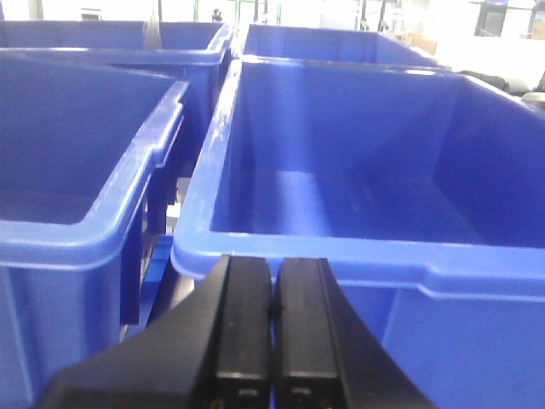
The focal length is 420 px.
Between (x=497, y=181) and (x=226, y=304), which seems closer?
(x=226, y=304)

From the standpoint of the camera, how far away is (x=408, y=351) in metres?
0.23

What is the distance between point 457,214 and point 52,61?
55.4 cm

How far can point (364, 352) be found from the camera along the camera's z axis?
0.255 feet

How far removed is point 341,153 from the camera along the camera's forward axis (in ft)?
2.19

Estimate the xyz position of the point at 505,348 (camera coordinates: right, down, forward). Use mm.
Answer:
(132, 88, 230)

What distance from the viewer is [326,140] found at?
2.159ft

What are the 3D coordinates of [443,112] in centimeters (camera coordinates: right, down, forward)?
(27.2, -11.1, 63.8)

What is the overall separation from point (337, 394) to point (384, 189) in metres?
0.60

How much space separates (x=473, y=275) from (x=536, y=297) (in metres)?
0.03

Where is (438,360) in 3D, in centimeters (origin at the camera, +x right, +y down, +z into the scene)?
(9.6, 9.6, 23.2)

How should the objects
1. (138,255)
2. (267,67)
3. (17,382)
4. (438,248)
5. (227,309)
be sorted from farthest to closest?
(267,67), (138,255), (17,382), (438,248), (227,309)

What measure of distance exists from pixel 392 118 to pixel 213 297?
604mm

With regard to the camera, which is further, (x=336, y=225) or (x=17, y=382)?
(x=336, y=225)

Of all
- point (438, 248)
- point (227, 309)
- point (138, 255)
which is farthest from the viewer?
point (138, 255)

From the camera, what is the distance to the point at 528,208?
451 mm

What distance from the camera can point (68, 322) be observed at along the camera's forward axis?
220mm

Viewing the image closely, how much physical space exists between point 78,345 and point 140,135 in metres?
0.16

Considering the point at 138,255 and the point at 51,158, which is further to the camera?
the point at 51,158

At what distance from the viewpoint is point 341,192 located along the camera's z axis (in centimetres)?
62.5

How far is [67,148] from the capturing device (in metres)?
0.53

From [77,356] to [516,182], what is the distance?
464mm

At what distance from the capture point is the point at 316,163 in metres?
0.67
